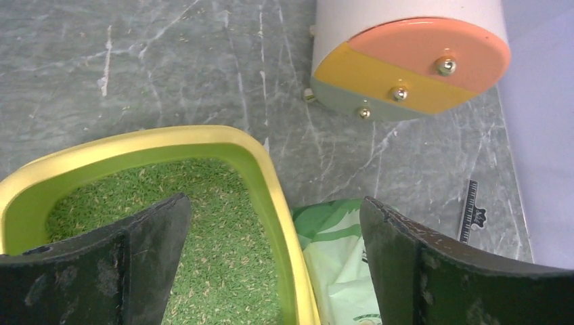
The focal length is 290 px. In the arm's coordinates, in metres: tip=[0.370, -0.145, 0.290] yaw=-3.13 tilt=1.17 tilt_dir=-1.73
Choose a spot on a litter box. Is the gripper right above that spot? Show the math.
Litter box: at (72, 167)
Going straight down, the gripper lands at: (207, 223)
Offset right in the picture ≈ -0.127 m
Offset up in the picture ≈ 0.034 m
Picture right, in the arm's axes = (cos(yaw), sin(yaw)) = (cos(-3.13), sin(-3.13)) = (-1.000, -0.012)
Picture up, in the arm's axes = (-sin(yaw), cos(yaw)) = (0.012, -1.000)
Move = offset right · picture right + offset up · picture up = -0.127 · (-1.000, -0.012) + 0.034 · (0.012, -1.000) = (0.127, -0.032) m
New position = tip + move = (0.370, -0.145) + (0.127, -0.032) = (0.497, -0.177) m
Distance to move = √(0.127² + (-0.032)²) = 0.131 m
Lined up (within 0.02 m)? 0.131 ≥ 0.02, so no
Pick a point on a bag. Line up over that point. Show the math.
Bag: at (325, 221)
Going straight down, the gripper lands at: (207, 223)
Offset right in the picture ≈ 0.136 m
Offset up in the picture ≈ 0.002 m
Picture right, in the arm's axes = (cos(yaw), sin(yaw)) = (cos(-3.13), sin(-3.13)) = (-1.000, -0.012)
Picture up, in the arm's axes = (-sin(yaw), cos(yaw)) = (0.012, -1.000)
Move = offset right · picture right + offset up · picture up = 0.136 · (-1.000, -0.012) + 0.002 · (0.012, -1.000) = (-0.136, -0.004) m
New position = tip + move = (0.370, -0.145) + (-0.136, -0.004) = (0.234, -0.149) m
Distance to move = √((-0.136)² + (-0.004)²) = 0.136 m
Already lined up (within 0.02 m)? 0.136 ≥ 0.02, so no
